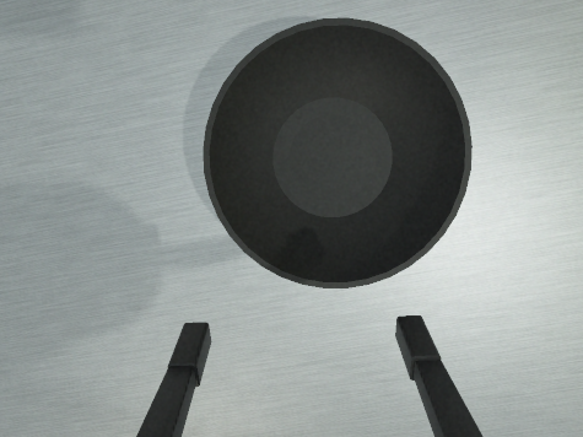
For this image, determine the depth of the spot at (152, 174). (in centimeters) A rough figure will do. 23
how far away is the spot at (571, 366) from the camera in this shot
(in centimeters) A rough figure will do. 23
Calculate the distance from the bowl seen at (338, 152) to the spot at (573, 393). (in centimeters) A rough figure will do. 20
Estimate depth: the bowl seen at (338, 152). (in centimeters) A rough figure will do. 22
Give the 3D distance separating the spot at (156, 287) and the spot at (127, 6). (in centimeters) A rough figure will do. 16
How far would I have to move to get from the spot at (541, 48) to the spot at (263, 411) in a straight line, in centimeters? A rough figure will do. 26
